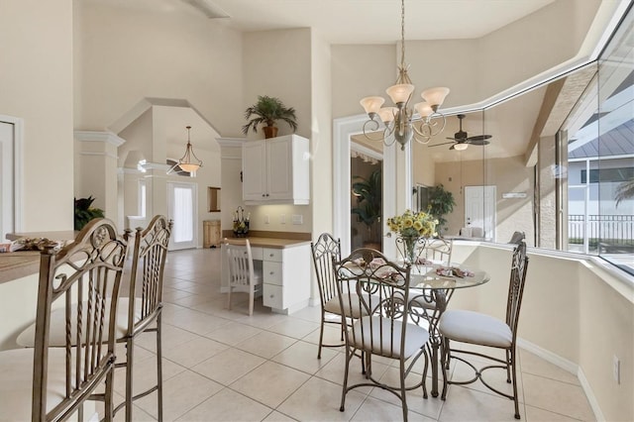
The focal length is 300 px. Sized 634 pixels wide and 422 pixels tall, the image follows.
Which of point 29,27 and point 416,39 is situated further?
point 416,39

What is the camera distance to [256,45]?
4.48 metres

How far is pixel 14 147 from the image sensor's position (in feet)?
9.05

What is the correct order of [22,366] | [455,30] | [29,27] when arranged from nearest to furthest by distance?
[22,366] < [29,27] < [455,30]

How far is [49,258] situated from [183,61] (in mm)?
4569

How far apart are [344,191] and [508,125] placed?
86.8 inches

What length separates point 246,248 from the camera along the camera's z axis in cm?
378

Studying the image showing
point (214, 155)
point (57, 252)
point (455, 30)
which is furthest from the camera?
point (214, 155)

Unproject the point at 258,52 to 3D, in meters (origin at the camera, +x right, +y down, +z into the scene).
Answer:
(-0.88, -2.35, 4.48)

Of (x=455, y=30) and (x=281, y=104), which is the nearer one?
(x=455, y=30)

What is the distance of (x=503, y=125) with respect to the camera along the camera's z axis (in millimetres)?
3562

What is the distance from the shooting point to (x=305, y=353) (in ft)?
9.09

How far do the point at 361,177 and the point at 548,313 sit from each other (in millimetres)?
2718

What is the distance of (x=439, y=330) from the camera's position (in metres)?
2.12

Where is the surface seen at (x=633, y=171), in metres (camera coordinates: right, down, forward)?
(1.93, -0.24, 1.84)

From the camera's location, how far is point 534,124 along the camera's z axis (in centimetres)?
323

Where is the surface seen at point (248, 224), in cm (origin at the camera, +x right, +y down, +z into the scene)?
(-106, 21, 461)

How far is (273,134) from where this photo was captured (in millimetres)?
4078

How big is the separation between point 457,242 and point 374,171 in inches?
58.0

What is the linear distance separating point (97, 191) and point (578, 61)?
604 cm

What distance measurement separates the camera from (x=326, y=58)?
434 centimetres

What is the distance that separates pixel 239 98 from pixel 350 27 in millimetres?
1905

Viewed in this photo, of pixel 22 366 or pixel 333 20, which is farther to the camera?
pixel 333 20
